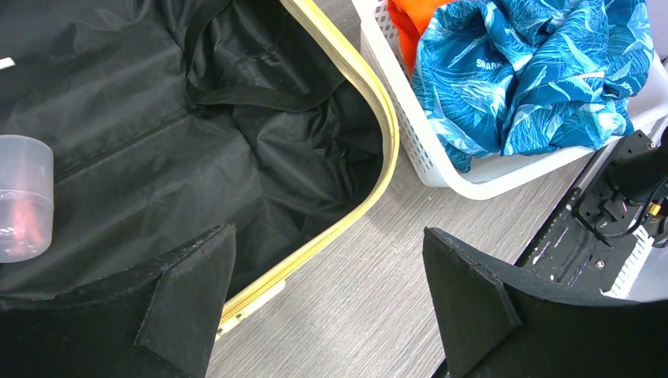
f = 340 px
(1) Give the along-axis distance from the fingertip plane to the cloth at (409, 21). In mm, please. Reply in plain English.
Solution: Close to 297 millimeters.
(2) What distance lies between the white perforated basket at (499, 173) and the tips of the gripper? In mm, please. Reply in plain English.
Solution: 247 millimeters in a straight line.
(3) How far sideways must you move the gripper to be aligned with the luggage at (205, 105)? In mm, please. Reply in plain English.
Solution: From here, 133 millimeters to the left.
(4) How far forward, along the gripper's axis, is the blue towel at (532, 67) from the tips of the jaws? In mm, please. Reply in plain English.
Solution: That'd be 197 millimeters.
